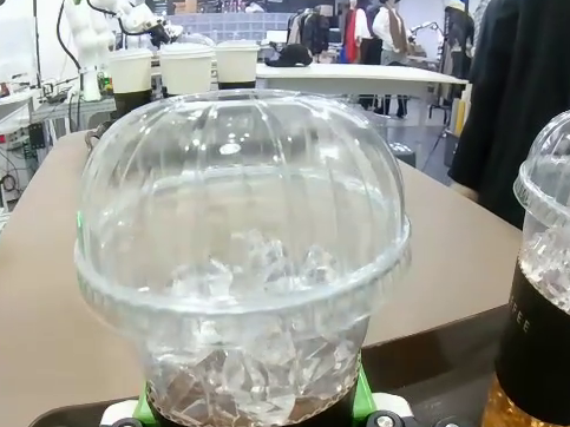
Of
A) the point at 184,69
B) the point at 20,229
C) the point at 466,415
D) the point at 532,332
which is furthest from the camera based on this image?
the point at 184,69

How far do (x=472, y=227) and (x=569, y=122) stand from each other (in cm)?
33.8

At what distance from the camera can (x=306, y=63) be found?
222.5 cm

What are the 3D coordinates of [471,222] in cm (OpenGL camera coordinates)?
(21.7, -0.9, -46.6)

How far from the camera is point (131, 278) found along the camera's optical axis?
0.081 metres

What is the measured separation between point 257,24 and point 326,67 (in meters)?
3.570

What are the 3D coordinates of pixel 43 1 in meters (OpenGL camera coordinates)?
(-1.498, 1.324, -2.119)

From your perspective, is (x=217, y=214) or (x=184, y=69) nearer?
(x=217, y=214)

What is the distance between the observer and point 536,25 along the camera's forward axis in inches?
17.23

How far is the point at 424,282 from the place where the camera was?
355 millimetres

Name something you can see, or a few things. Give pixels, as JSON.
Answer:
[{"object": "dome-lidded cup", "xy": [241, 296]}]

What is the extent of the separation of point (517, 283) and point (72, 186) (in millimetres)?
585

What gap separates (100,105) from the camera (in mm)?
2193

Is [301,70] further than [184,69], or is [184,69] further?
[301,70]

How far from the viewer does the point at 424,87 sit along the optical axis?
7.263ft

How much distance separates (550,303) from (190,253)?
0.134 metres

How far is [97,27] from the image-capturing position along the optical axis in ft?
7.286

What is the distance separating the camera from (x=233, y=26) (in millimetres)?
5342
